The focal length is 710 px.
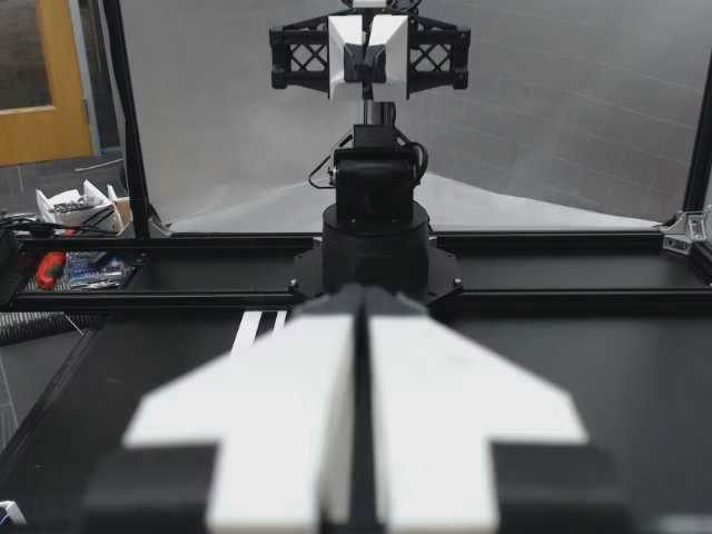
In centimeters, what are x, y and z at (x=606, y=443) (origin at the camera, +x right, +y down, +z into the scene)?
(20.2, 13.2, 56.2)

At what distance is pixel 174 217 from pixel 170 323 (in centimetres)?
29.9

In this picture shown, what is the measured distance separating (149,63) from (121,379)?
17.59 inches

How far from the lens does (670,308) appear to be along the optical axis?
2.475 ft

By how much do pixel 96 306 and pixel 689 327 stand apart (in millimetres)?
623

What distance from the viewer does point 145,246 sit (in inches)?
35.67

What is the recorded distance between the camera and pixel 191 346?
0.702 meters

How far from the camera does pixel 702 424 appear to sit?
0.585m

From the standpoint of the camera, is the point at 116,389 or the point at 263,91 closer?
the point at 116,389

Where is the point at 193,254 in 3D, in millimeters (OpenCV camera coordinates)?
(-202, -29, 899)

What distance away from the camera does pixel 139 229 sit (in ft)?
3.141

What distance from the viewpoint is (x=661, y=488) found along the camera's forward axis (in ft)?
1.696

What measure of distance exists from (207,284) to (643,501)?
0.515 m

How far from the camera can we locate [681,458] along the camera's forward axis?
1.794 feet

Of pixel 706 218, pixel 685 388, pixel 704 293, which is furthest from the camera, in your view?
pixel 706 218

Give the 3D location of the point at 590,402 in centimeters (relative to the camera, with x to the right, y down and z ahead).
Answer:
(20.3, 10.7, 60.6)

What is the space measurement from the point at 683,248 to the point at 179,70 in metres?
0.683

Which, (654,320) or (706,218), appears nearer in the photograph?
(654,320)

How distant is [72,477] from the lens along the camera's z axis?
1.770 ft

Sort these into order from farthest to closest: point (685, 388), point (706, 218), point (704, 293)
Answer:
point (706, 218), point (704, 293), point (685, 388)

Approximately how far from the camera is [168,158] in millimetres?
968

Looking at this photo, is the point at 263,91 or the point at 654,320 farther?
the point at 263,91

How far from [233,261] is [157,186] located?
7.50 inches
